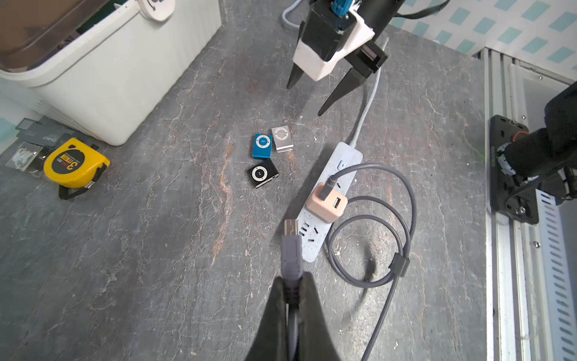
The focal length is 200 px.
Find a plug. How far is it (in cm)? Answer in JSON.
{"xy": [327, 208], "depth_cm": 22.9}
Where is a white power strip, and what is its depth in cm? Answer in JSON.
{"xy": [313, 227], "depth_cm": 26.5}
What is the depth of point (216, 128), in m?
0.335
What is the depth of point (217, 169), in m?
0.308
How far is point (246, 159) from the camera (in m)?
0.320
